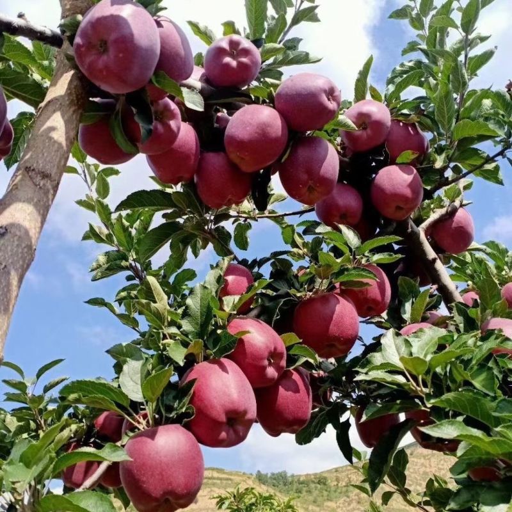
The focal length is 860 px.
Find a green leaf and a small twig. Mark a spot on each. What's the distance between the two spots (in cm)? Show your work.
Green leaf: at (385, 454), depth ≈ 89.9 cm
Small twig: at (272, 214), depth ≈ 111.3 cm
Gap in the image plane ≈ 28.5 cm
Depth gap = 111.3 − 89.9 = 21.4 cm
Total distance = √(gap in the image plane² + depth gap²) = √(28.5² + 21.4²) = 35.6 cm
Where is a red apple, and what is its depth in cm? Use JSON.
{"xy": [221, 403], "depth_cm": 79.3}
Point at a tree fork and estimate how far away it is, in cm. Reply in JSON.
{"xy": [429, 260], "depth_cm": 105.6}
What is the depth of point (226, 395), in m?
0.796
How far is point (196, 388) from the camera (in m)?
0.810
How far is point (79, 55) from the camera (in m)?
0.711
